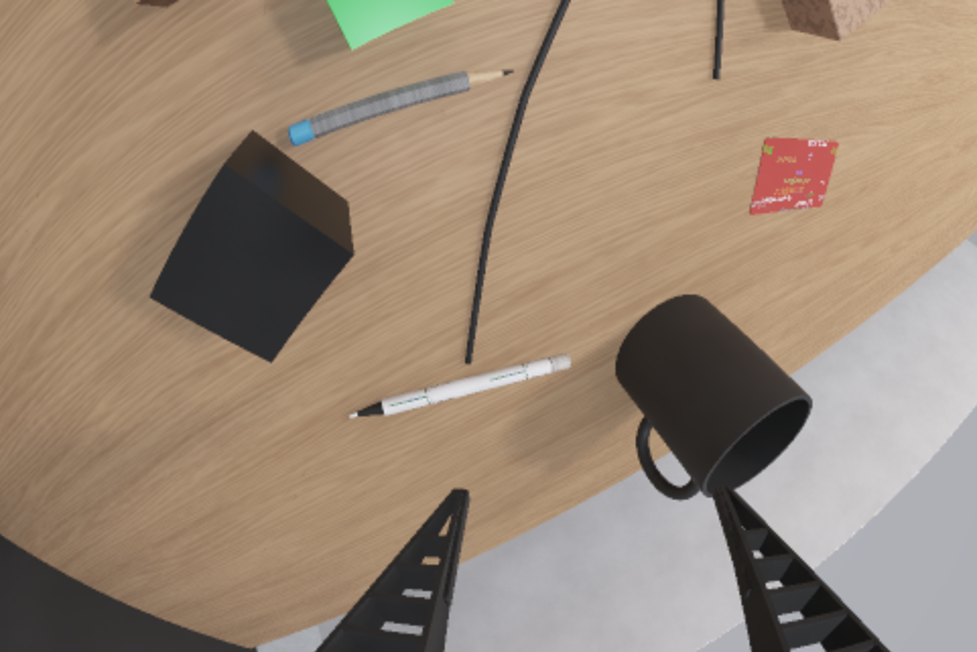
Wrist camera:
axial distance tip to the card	20 centimeters
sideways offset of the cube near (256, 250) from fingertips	10 centimeters left
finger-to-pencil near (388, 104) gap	15 centimeters
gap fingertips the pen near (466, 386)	14 centimeters
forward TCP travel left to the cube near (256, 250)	3 centimeters
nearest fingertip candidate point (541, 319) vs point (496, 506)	point (541, 319)
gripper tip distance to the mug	14 centimeters
